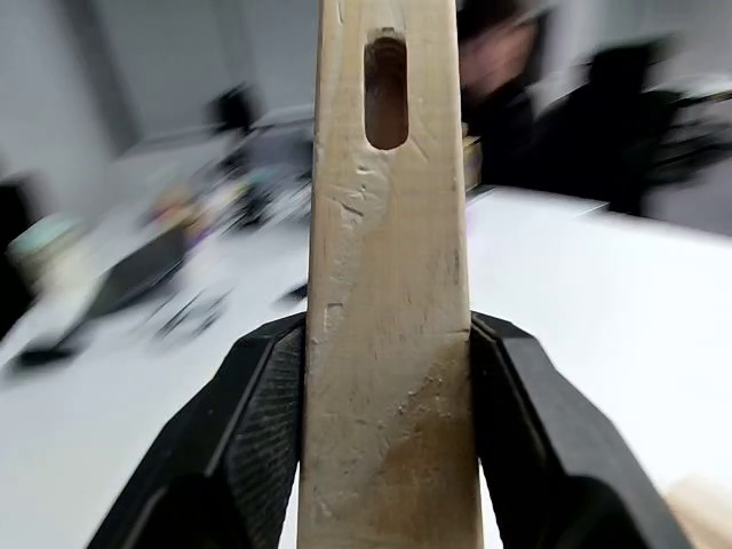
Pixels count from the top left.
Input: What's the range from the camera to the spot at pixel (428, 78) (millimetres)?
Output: 89 millimetres
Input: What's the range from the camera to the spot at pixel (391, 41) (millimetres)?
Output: 93 millimetres
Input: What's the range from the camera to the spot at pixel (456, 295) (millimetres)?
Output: 81 millimetres
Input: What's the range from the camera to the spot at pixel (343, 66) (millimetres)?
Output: 91 millimetres
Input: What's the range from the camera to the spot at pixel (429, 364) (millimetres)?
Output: 79 millimetres
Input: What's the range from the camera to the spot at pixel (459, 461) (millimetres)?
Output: 76 millimetres
